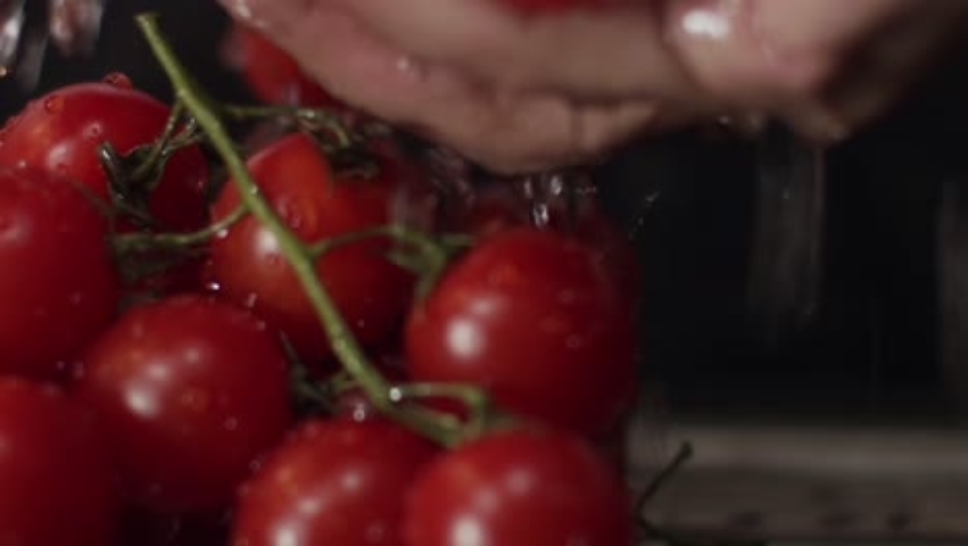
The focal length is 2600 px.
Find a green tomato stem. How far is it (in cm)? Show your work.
Position in the image: (290, 245)
Endpoints: (137, 17), (443, 443)
Apparent span = √((443 − 137)² + (443 − 17)²) = 525 px
True span ≈ 7.4 cm
Distance = focal length × true span / apparent span = 2600 × 7.4 / 525 = 36.6 cm
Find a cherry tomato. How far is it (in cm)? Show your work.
Position in the image: (530, 329)
Endpoints: (431, 292), (633, 369)
Apparent span = √((633 − 431)² + (369 − 292)²) = 216 px
True span ≈ 3.0 cm
Distance = focal length × true span / apparent span = 2600 × 3.0 / 216 = 36.1 cm
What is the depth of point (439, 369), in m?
0.358
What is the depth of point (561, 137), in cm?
33.3
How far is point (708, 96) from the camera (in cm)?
32.2
